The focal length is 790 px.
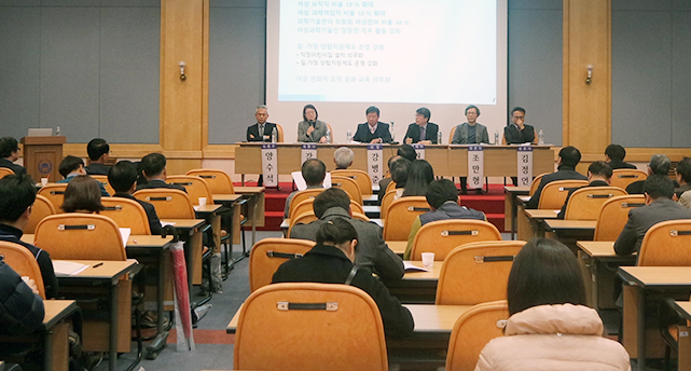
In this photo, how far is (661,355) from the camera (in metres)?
3.90

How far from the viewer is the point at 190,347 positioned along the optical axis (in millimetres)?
4685

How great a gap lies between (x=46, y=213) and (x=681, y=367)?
3889 mm

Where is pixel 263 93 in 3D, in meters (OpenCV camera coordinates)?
(-1.19, -1.35, 11.61)

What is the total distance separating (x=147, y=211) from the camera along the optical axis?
4748mm

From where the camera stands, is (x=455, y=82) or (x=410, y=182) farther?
(x=455, y=82)

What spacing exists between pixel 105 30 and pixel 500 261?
9907 millimetres

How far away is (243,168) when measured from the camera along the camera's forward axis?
9.80 metres

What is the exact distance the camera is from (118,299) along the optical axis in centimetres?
394

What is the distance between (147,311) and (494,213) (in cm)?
557

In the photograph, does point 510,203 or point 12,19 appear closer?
point 510,203

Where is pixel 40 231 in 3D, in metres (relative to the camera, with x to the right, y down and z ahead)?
(-1.54, 0.23, 4.08)

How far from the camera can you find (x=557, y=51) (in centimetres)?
1143

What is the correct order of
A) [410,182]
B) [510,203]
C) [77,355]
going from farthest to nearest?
[510,203] > [410,182] > [77,355]

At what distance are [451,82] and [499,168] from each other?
6.85ft

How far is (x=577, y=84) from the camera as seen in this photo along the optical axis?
11414 millimetres

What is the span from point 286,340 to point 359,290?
280 mm

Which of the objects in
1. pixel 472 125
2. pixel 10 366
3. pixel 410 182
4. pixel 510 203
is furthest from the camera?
pixel 472 125

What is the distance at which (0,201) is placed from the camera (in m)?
3.35

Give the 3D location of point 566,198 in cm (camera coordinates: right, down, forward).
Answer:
(172, 10, 606)

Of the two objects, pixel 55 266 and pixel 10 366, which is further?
pixel 55 266

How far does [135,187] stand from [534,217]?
9.52ft

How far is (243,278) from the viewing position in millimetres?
6721
